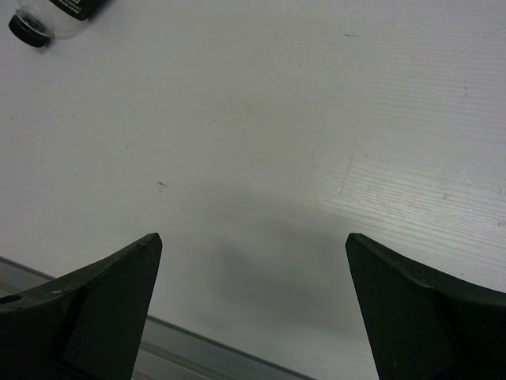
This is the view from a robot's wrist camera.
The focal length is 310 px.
<question>If the gripper's fingertips can travel only 5.6 inches, is the bottle seen at (39, 21) out of reach? Answer in JSON.</question>
<answer>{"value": true}</answer>
<question>Tell me the move, in the camera's own directions (left/right, up/down, forward/back), that brings the cap seen at (21, 31) to where the bottle seen at (39, 21) is. Answer in inches. Use signs: + is right and down and forward. Answer in JSON.</question>
<answer>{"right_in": 0.6, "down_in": -0.4, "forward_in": 0.1}</answer>
